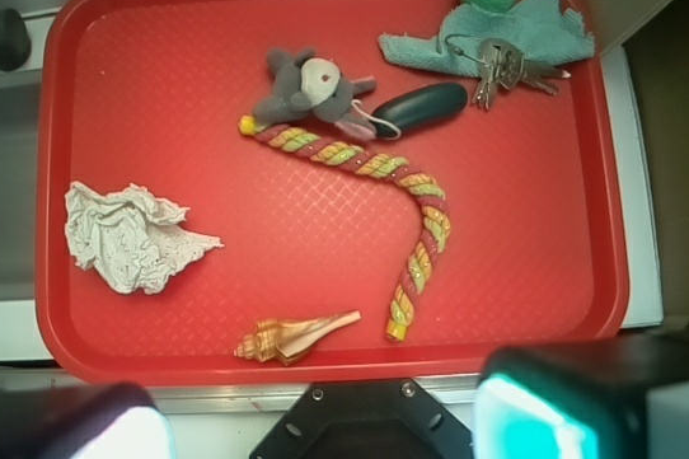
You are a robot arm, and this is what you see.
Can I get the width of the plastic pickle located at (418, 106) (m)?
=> 0.026 metres
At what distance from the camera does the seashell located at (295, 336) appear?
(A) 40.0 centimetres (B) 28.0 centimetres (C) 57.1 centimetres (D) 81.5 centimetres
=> B
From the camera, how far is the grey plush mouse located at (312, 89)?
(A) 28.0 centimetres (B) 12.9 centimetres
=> A
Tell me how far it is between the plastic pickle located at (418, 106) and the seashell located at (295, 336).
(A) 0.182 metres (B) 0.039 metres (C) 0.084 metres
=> A
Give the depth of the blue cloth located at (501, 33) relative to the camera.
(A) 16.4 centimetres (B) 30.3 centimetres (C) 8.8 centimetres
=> B
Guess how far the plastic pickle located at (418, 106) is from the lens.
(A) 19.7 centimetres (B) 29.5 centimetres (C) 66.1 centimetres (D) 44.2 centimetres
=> B
